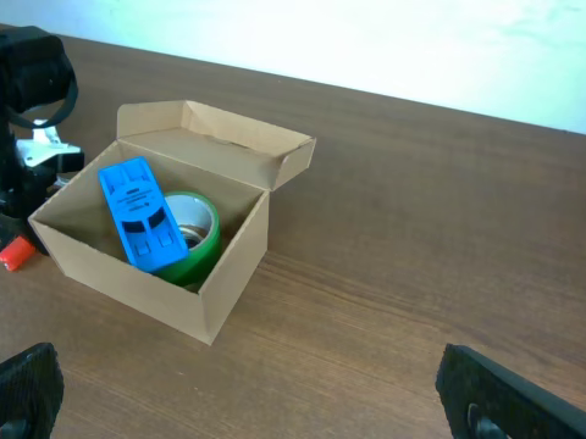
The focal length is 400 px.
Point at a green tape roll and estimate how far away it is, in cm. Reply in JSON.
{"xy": [192, 209], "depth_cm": 42.8}
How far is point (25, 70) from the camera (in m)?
0.363
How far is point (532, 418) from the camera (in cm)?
6.5
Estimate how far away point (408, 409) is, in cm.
35.9
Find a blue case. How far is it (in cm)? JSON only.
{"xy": [151, 238], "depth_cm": 37.3}
